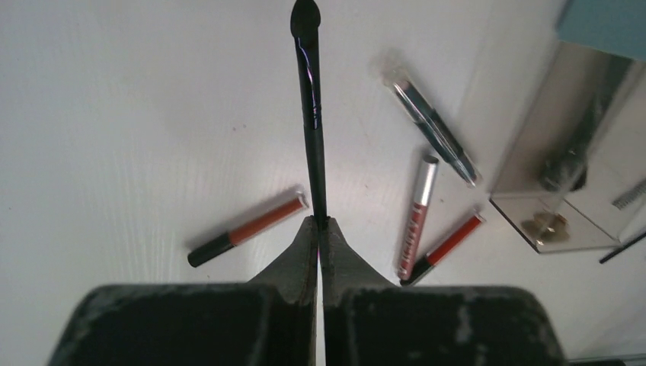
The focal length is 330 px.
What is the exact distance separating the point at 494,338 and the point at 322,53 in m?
0.192

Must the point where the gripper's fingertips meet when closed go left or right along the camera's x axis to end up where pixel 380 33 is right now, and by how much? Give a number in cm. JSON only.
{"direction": "right", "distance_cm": 3.5}

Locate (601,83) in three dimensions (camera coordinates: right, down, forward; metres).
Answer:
(0.212, -0.077, 0.249)

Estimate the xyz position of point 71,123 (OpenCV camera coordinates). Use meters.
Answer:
(-0.150, -0.036, 0.192)

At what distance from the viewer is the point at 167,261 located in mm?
265

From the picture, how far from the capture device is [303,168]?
0.790 feet

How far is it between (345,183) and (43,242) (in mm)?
224

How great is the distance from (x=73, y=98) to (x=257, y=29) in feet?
0.367

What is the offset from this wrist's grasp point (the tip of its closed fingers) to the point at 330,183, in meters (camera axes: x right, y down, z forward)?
(0.006, -0.019, 0.104)

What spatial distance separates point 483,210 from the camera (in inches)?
12.01

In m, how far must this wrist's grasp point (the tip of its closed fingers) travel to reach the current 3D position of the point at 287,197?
0.106

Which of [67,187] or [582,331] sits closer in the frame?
[67,187]

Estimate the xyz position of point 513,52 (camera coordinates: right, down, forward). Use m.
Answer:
(0.129, -0.090, 0.221)

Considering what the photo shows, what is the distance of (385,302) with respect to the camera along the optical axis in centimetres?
3.3

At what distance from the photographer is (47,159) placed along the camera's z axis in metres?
0.201

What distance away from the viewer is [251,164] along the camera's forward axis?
0.230 metres

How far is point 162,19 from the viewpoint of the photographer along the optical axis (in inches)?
6.77

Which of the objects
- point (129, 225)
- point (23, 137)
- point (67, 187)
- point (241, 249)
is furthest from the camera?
point (241, 249)

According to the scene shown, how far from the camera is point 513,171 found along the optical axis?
28.5 cm

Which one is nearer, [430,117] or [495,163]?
[430,117]

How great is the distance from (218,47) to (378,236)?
0.656 feet

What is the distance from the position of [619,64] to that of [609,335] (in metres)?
0.508

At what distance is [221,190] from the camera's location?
9.35 inches

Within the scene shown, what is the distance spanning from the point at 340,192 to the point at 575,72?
0.642 ft

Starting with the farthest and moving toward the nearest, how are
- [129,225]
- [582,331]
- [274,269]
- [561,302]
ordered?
[582,331]
[561,302]
[129,225]
[274,269]

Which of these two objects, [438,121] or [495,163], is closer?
[438,121]

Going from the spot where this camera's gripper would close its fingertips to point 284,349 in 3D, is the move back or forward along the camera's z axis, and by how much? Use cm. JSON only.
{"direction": "back", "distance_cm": 10.2}
